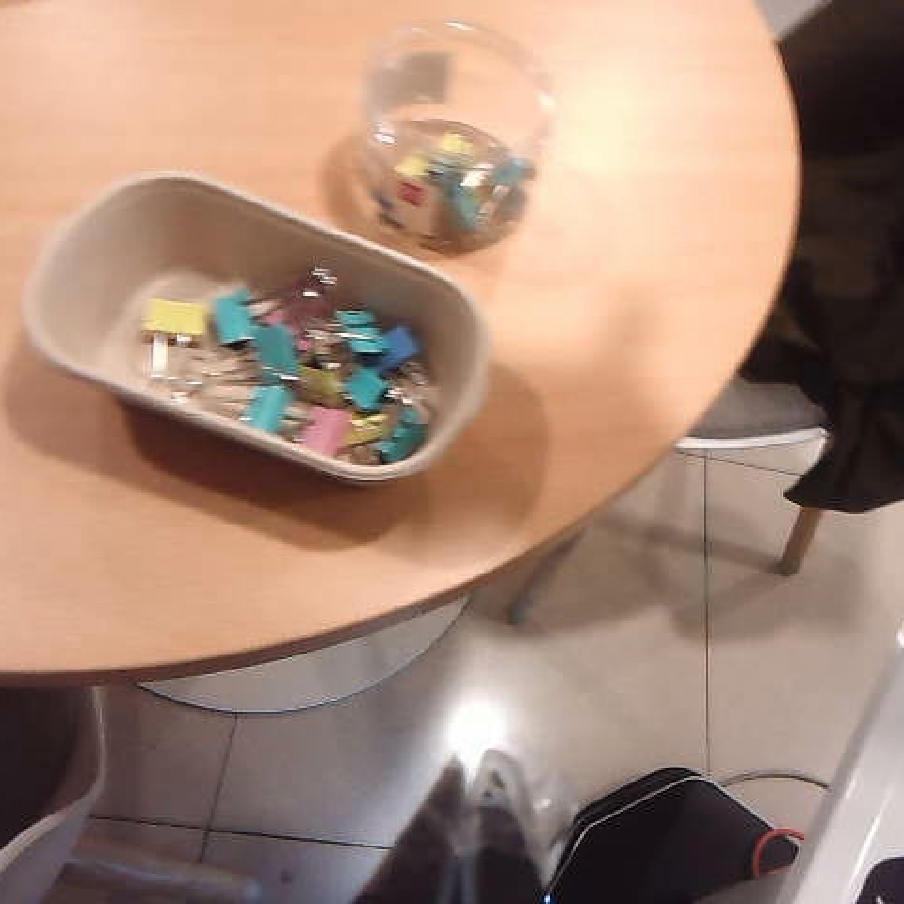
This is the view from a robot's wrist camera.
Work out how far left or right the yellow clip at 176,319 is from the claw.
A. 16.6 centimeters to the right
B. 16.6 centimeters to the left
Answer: B. 16.6 centimeters to the left
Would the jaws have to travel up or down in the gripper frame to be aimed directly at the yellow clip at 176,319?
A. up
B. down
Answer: B. down
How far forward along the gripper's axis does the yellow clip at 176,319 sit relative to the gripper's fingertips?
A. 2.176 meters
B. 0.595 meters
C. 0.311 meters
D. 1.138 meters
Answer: C. 0.311 meters
